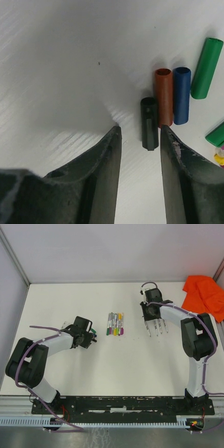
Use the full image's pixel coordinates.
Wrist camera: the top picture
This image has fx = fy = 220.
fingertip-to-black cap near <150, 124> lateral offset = right by 0.3 in
